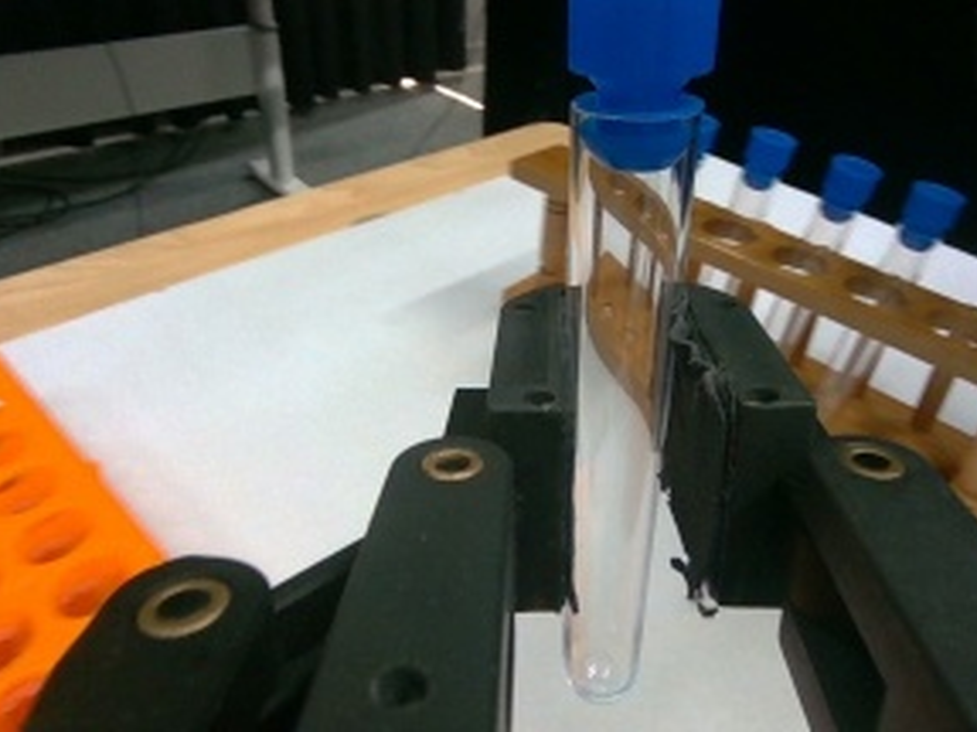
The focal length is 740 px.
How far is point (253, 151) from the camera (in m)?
2.026
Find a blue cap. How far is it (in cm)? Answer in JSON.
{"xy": [937, 202], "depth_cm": 24.3}
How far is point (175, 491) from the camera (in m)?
0.275
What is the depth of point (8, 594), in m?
0.183
